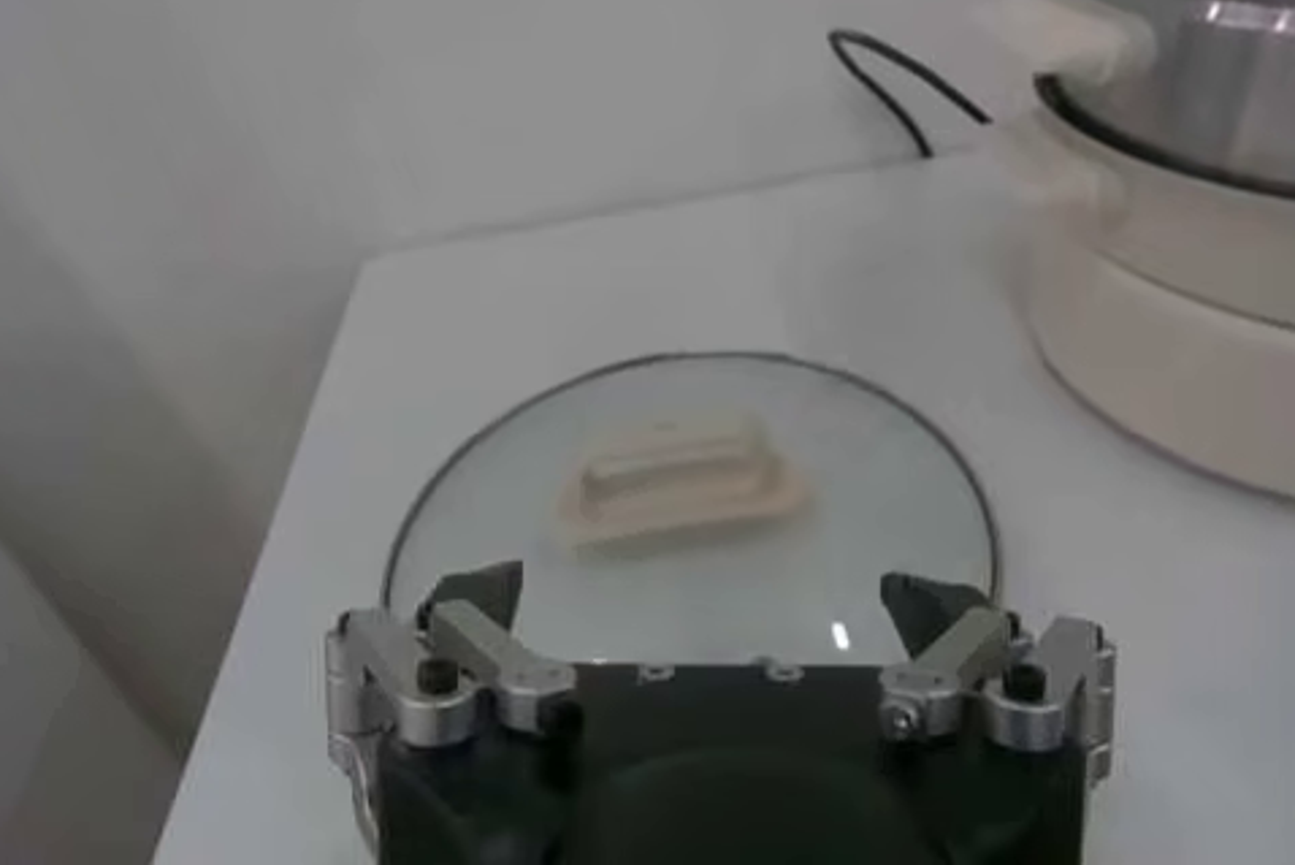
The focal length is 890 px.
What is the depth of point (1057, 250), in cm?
44.7
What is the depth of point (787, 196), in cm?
69.1
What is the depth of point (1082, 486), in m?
0.42
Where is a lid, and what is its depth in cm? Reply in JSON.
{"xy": [711, 489], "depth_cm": 39.5}
